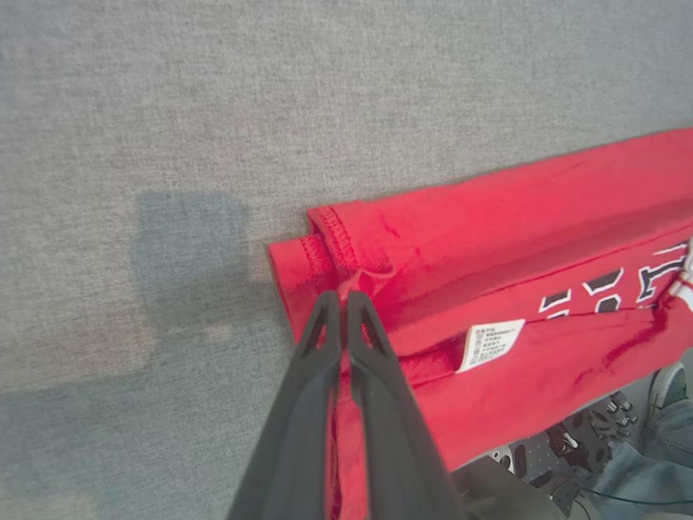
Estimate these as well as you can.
Between the spot at pixel column 485, row 283 and the spot at pixel column 687, row 324, the nearer to the camera turns out to be the spot at pixel column 485, row 283.
As the crow flies, the spot at pixel column 559, row 430 to the spot at pixel column 45, row 58 is 0.70 metres.
The distance between the camera and the spot at pixel column 559, row 430 comes out to 0.54 metres.
The spot at pixel column 431, row 24 is at a depth of 0.16 metres.
